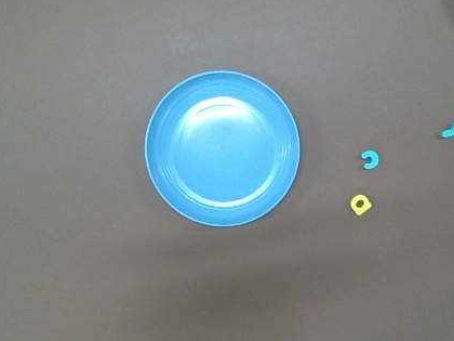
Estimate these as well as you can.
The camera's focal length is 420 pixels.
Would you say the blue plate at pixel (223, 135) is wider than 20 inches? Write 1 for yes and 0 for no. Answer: 0
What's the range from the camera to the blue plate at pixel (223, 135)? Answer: About 549 millimetres from the camera.
